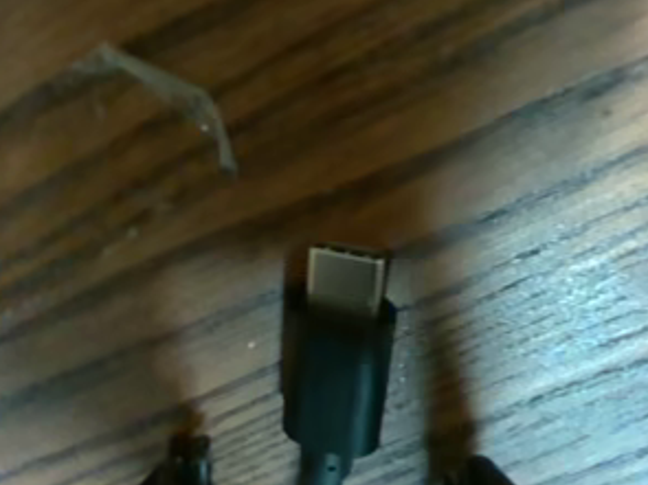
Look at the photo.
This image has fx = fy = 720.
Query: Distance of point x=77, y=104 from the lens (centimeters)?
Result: about 7.1 centimeters
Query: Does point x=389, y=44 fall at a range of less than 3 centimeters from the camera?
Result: nope
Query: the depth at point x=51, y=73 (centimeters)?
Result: about 7.0 centimeters
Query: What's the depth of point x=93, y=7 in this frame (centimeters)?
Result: about 6.6 centimeters
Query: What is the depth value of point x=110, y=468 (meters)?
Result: about 0.098 meters
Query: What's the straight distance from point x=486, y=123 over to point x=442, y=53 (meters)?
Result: about 0.009 meters
